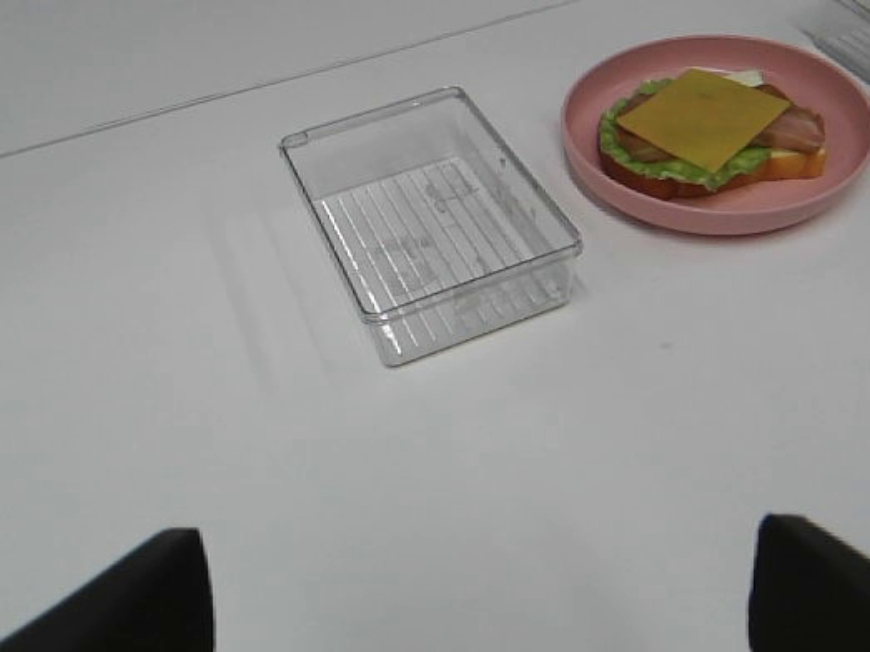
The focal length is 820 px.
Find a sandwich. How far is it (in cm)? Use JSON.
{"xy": [696, 133], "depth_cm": 54.7}
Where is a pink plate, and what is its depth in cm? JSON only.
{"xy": [766, 207], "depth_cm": 53.8}
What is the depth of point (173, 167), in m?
0.621
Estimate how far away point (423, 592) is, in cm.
38.4
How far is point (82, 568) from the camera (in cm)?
40.5
